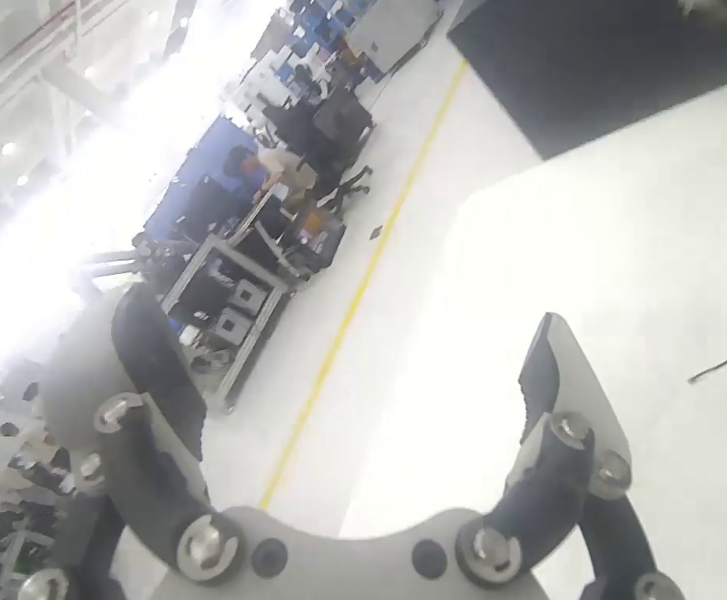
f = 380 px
Straight-line distance, the surface at (454, 91) to the surface at (1, 216)? Reply in plain English.
=> Looks like 19.5 feet.
What distance is the surface at (454, 91) from the camera at? Reply in plain English.
=> It's roughly 10.8 feet from the lens.
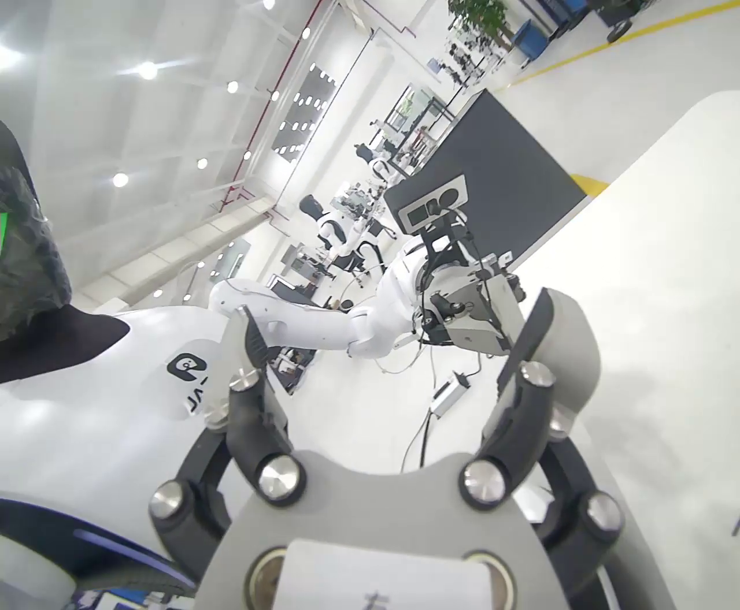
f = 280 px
Straight-line distance, the surface at (685, 268) to the surface at (314, 371)? Reply in plain English.
=> Looks like 13.8 feet.
What distance is the surface at (314, 371) from the camera at? Reply in plain English.
=> It's roughly 13.6 feet from the lens.
